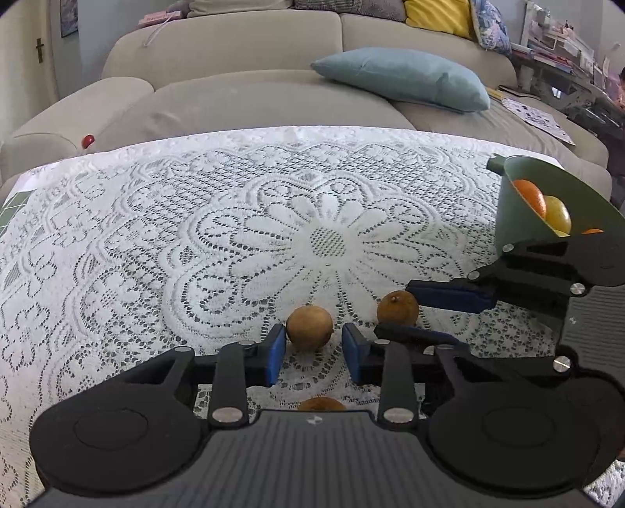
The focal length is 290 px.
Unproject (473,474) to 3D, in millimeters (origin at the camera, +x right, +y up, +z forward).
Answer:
(29, -39, 36)

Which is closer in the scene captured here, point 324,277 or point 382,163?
point 324,277

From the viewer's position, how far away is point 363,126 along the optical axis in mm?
475

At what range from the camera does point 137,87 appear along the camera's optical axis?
29.50 inches

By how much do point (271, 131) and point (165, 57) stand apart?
0.87 meters

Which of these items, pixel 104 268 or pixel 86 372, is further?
pixel 104 268

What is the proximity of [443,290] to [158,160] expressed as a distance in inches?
14.82

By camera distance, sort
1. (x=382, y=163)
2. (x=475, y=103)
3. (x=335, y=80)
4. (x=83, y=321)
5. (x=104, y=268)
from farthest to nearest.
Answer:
(x=335, y=80) > (x=475, y=103) > (x=382, y=163) > (x=104, y=268) > (x=83, y=321)

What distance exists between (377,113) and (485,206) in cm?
34.9

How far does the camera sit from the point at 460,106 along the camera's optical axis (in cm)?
56.5

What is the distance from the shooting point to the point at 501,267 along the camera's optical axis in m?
0.13

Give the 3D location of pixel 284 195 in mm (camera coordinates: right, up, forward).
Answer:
(-29, 64, 281)

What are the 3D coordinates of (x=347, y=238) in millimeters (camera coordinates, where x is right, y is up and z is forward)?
(27, 18, 238)

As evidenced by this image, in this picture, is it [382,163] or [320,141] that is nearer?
[382,163]

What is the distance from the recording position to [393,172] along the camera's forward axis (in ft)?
1.09

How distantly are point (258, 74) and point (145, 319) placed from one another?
0.81m

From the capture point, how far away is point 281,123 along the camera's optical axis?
44.8 cm

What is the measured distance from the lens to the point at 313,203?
0.27 metres

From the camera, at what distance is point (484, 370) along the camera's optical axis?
0.07m

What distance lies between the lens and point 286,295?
0.640 ft

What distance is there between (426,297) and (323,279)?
74 millimetres

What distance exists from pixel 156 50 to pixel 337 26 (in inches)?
28.28

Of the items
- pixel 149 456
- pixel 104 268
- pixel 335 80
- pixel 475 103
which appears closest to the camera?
pixel 149 456
